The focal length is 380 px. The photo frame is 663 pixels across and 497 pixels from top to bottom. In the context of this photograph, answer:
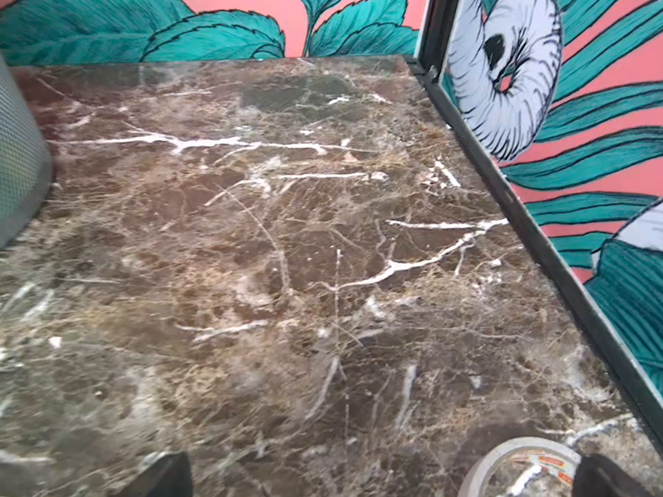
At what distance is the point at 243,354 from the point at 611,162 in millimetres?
335

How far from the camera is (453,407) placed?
243mm

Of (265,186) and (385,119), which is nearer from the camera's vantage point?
(265,186)

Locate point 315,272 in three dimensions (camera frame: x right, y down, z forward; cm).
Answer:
(-1.0, 1.9, 30.5)

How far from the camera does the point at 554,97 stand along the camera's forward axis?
1.196 feet

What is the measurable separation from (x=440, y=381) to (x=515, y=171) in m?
0.292

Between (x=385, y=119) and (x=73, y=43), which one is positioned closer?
(x=385, y=119)

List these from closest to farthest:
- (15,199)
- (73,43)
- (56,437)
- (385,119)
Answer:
1. (56,437)
2. (15,199)
3. (385,119)
4. (73,43)

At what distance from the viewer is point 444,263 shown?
0.313 metres

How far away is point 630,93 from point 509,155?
6.38 inches

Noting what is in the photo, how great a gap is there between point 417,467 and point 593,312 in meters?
0.231

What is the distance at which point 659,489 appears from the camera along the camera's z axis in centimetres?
20.9

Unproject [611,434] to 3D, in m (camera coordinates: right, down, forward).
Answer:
(0.186, 0.116, 0.230)

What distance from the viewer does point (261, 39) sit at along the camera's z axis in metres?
0.519

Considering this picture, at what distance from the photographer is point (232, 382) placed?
0.252 meters

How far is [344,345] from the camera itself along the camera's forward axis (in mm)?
268

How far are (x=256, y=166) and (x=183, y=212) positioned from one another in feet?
0.258

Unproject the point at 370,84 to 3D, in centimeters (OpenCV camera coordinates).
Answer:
(5.2, -18.9, 47.5)

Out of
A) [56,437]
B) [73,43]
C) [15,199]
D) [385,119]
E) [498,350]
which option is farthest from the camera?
[73,43]

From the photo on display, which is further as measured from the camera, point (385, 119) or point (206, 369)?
point (385, 119)

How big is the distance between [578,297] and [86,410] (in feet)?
1.257

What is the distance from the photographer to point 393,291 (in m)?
0.296

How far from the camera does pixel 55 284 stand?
11.54 inches
